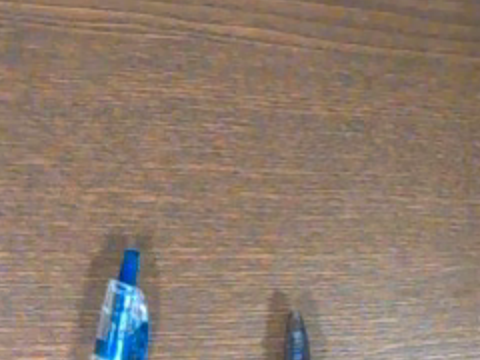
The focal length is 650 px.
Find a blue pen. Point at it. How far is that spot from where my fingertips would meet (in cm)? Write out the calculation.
Where the fingertips would meet: at (296, 316), depth: about 9.5 cm
Blue pen: at (121, 357), depth: about 20.2 cm
Forward = object depth - fingertip depth = 20.2 - 9.5 = 10.7 cm
Right of the fingertips: about -5.6 cm
Down from the fingertips: about 5.1 cm
Distance = sqrt(forward^2 + right^2 + down^2) = sqrt(10.7^2 + (-5.6)^2 + 5.1^2) = 13.1 cm
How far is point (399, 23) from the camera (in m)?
0.25
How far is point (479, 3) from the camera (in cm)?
25.4
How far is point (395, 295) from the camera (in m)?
0.23
